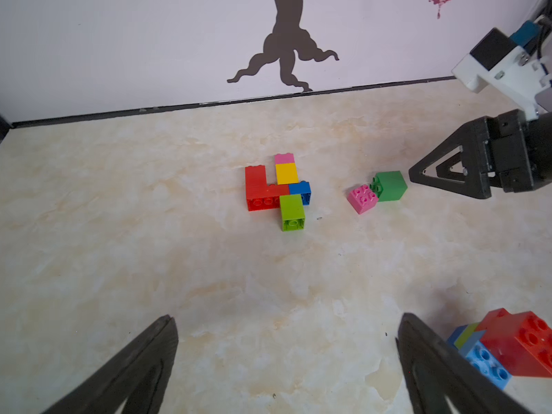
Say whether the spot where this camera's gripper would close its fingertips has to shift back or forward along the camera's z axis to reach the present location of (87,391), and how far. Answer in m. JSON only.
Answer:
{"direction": "back", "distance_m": 0.035}

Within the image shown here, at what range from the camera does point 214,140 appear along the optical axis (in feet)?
1.437

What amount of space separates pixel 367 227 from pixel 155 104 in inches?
19.39

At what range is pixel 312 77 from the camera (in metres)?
0.528

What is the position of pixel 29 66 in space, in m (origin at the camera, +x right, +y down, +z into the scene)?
(-0.436, -0.233, 0.417)

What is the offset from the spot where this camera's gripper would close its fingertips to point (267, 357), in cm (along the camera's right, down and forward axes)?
(-1.3, 10.9, 16.6)

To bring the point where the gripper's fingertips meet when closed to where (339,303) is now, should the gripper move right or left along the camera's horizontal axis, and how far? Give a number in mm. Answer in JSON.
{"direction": "right", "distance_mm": 76}

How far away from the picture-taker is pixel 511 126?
0.186 m

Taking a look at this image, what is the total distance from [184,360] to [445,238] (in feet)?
1.220

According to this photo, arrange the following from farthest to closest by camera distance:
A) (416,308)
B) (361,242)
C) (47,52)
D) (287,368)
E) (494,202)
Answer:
(47,52) > (494,202) > (361,242) > (416,308) > (287,368)

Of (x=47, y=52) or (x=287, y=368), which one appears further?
(x=47, y=52)

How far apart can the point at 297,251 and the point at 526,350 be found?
228mm

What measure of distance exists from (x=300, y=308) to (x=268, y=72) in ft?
1.478

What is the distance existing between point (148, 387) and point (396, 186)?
352 millimetres

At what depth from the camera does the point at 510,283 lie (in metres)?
0.298

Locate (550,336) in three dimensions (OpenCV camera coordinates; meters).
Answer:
(0.224, 0.099, 0.185)

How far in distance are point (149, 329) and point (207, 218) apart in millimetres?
275

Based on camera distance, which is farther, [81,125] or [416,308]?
[81,125]

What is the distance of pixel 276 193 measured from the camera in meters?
0.336

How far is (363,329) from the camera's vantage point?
0.901 ft

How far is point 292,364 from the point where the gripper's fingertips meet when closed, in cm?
19.9

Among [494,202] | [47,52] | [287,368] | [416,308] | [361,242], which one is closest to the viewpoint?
[287,368]

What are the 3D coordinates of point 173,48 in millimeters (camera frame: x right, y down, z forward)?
(-193, -282, 435)

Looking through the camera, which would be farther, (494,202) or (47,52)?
(47,52)

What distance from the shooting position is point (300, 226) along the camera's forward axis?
1.106 ft

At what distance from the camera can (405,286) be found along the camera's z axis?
0.298 metres

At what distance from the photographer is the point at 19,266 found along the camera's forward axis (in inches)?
12.61
